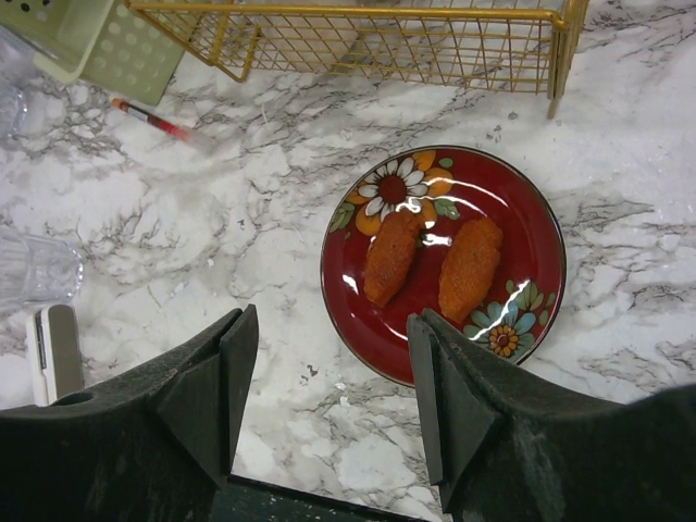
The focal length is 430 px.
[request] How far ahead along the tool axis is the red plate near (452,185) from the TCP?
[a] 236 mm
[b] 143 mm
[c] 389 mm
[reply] b
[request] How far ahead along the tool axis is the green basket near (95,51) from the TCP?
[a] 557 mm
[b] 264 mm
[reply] b
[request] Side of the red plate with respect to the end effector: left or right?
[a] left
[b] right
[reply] b
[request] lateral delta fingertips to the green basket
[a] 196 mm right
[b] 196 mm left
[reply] b
